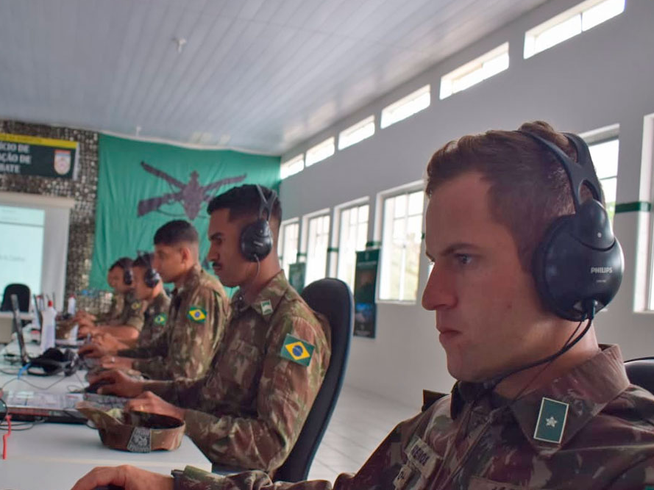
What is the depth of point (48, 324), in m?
3.570
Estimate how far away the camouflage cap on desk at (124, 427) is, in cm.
151.8
